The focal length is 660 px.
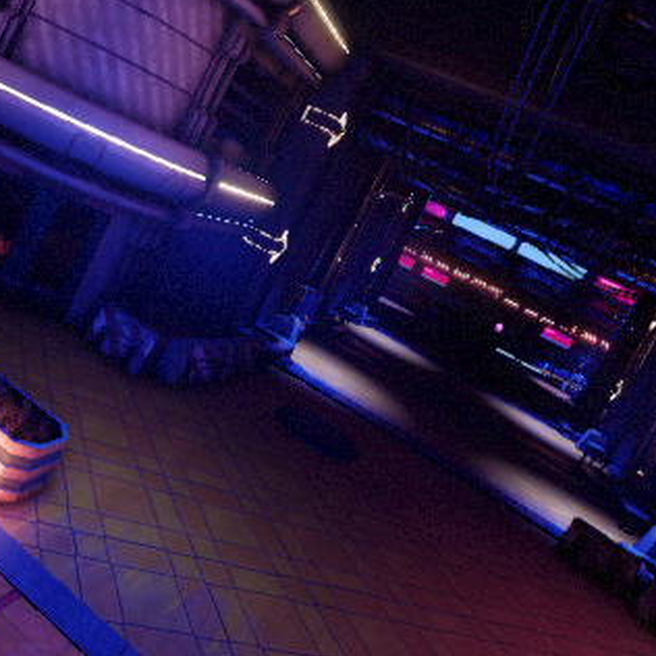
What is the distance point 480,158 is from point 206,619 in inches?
655

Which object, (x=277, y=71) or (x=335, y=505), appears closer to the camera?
(x=335, y=505)

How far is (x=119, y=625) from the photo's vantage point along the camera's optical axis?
737 centimetres

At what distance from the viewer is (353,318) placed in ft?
114

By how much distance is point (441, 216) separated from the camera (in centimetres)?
5325

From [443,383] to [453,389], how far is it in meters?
0.50

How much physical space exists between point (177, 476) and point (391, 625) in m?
3.66

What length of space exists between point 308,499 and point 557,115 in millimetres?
10863

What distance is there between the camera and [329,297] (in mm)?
32701

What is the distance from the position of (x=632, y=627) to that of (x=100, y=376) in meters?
11.7

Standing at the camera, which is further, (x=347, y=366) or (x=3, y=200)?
(x=347, y=366)

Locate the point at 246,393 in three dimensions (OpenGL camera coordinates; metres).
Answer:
(-2.05, -1.47, -16.30)

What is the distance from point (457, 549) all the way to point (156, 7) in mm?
12129

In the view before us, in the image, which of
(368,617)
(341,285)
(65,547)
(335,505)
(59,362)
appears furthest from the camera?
(341,285)

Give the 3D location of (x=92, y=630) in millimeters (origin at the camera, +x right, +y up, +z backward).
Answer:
(-2442, -3009, -7065)

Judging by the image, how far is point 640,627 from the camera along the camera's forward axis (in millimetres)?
16154

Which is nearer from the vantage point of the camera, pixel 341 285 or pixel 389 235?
pixel 341 285

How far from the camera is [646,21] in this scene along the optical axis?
12.8 metres

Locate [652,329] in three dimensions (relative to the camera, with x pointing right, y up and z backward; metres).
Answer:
(14.91, 0.41, -35.33)

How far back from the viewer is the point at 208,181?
13.9 m

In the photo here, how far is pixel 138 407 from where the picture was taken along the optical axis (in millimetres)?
12304

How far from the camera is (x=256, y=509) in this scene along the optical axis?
11380 millimetres

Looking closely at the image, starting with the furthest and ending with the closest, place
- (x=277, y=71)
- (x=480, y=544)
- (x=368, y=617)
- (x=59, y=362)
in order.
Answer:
(x=277, y=71) > (x=480, y=544) > (x=59, y=362) > (x=368, y=617)
